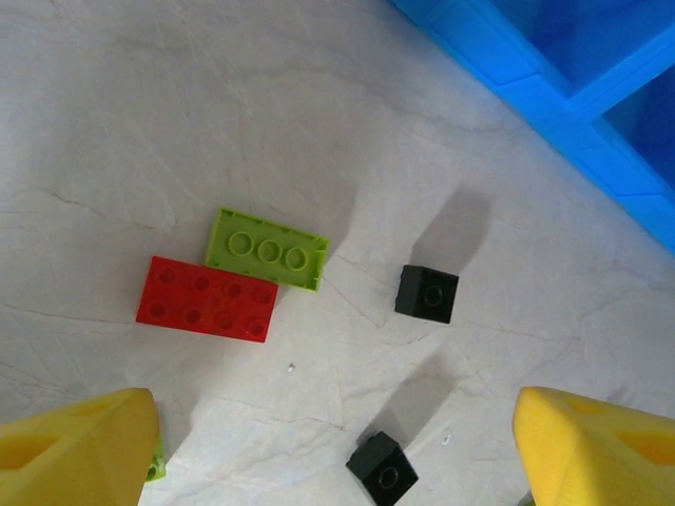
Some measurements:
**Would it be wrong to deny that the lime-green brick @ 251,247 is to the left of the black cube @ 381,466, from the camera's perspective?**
yes

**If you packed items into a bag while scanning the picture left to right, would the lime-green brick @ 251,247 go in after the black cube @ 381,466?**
no

